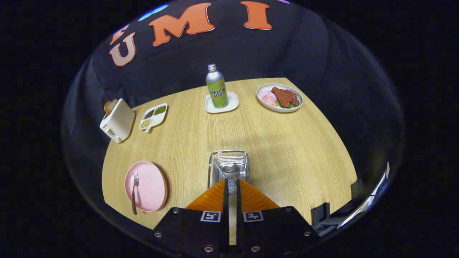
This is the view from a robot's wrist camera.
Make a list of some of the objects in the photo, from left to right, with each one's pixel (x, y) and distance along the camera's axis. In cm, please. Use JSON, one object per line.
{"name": "pink plate", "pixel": [151, 193], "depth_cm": 24.2}
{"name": "white divided dish", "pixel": [156, 120], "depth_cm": 43.3}
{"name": "green melon soda bottle", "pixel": [214, 80], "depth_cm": 32.7}
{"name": "white divided dish", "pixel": [232, 99], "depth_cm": 46.3}
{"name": "white divided dish", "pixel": [268, 87], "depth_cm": 47.1}
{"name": "brown fried meat", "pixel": [285, 98], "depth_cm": 39.7}

